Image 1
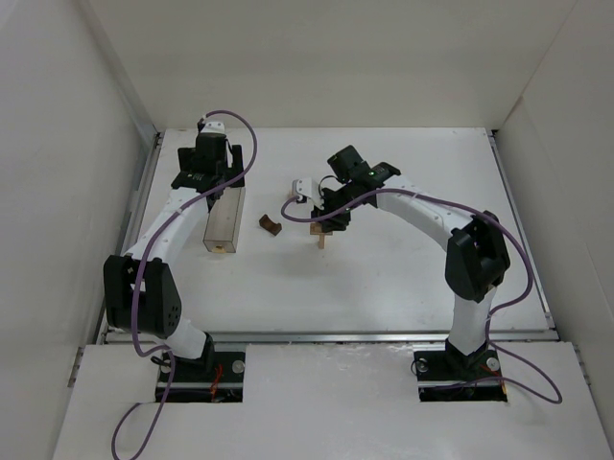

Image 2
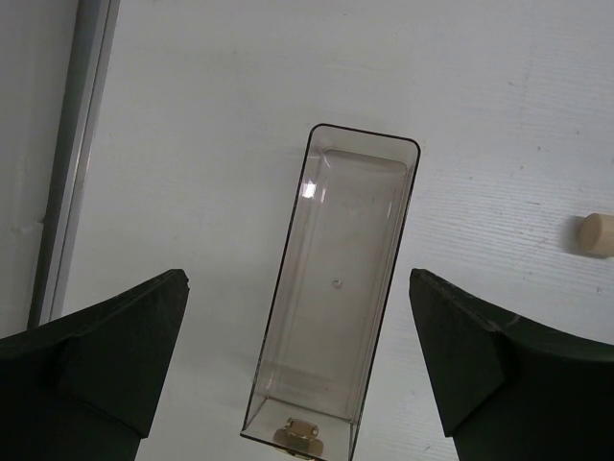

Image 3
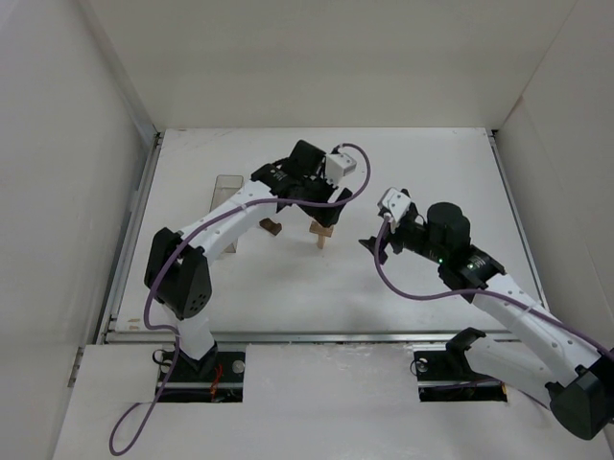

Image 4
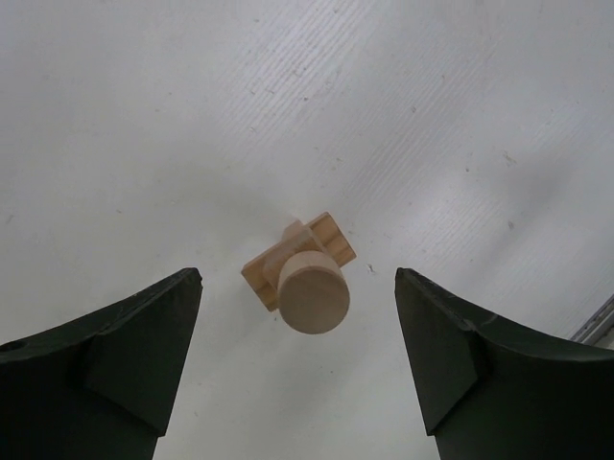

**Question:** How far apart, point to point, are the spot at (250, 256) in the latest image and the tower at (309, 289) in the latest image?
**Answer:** 0.155m

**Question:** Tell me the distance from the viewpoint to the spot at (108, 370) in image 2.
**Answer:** 0.095m

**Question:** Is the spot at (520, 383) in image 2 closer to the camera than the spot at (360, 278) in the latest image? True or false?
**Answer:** true

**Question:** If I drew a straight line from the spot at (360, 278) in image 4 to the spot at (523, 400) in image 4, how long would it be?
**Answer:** 0.246m

